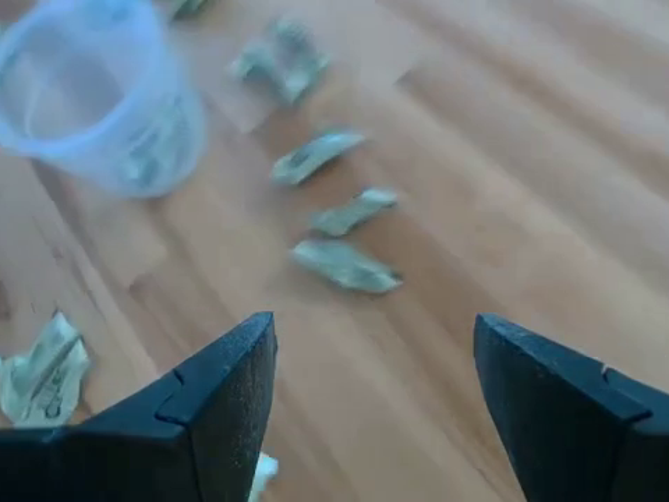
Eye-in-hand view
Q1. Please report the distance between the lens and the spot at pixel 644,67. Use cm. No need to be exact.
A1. About 26 cm

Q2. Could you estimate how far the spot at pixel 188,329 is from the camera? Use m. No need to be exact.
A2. About 0.27 m

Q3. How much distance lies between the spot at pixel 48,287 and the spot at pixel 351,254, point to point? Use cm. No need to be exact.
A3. About 20 cm

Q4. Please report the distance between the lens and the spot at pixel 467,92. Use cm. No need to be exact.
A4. About 28 cm

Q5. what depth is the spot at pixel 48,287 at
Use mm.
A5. About 295 mm

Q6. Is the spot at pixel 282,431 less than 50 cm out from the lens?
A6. Yep

